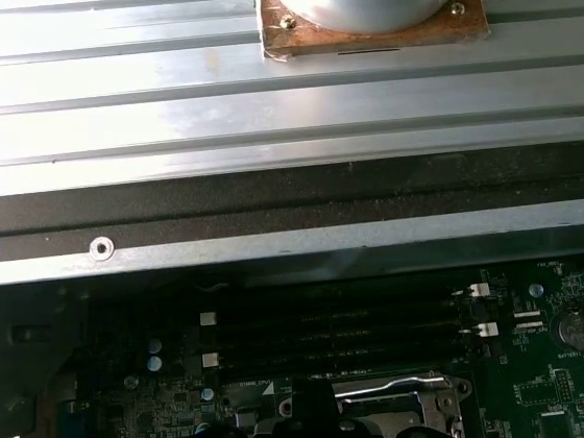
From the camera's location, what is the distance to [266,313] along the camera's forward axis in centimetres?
22.6

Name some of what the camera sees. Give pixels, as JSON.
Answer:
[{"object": "bright wire", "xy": [415, 380]}]

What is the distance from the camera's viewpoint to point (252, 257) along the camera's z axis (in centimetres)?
8.4

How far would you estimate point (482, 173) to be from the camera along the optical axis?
3.46 inches

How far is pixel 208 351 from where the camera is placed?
0.202 m

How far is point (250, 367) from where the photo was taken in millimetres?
217

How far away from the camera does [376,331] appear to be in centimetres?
22.2

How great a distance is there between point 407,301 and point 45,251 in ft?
0.617

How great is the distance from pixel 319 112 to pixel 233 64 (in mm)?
70

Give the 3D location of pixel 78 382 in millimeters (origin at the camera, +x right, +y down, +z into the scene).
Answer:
(-107, 82, 200)

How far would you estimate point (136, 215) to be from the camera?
3.35 inches

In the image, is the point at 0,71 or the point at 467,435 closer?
the point at 467,435

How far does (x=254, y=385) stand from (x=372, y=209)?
162 mm

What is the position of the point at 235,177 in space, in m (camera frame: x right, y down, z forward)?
(-0.012, -0.008, 0.086)

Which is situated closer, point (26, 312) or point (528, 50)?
point (26, 312)

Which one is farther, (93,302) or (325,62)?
(325,62)

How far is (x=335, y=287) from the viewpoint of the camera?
9.07 inches
